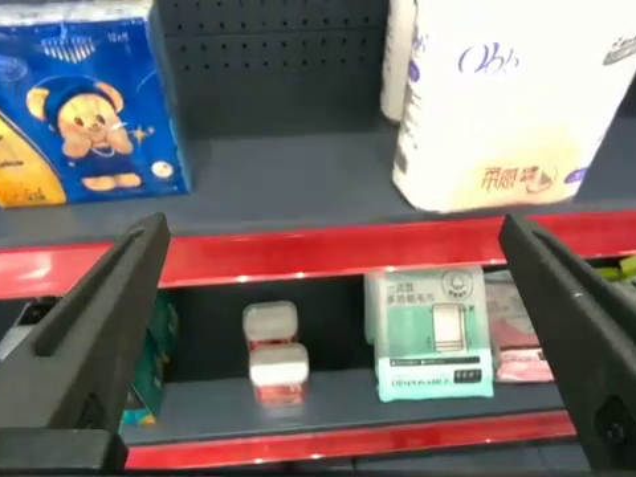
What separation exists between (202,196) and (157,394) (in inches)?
15.46

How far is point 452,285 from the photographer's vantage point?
0.672m

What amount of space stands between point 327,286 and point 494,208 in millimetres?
472

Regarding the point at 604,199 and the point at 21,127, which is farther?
the point at 604,199

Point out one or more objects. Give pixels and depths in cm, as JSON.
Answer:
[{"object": "small white-and-red jar", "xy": [274, 365], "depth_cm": 60.9}]

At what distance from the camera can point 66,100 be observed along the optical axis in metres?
0.296

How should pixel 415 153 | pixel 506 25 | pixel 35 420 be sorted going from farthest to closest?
pixel 415 153
pixel 506 25
pixel 35 420

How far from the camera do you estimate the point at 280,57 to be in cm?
55.1

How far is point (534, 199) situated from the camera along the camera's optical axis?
0.348m

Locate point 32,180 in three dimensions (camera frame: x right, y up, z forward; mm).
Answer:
(-227, 46, 337)

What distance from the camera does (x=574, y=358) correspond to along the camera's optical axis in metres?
0.095

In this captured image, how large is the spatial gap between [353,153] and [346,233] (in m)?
0.110

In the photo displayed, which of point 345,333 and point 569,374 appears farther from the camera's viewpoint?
point 345,333

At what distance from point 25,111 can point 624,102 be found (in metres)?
0.571

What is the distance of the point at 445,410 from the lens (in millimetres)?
645

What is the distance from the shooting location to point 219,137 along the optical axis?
44.0cm

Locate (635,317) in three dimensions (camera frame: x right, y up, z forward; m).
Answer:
(0.062, -0.016, 0.087)

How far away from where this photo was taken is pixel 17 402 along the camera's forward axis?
7.0 centimetres
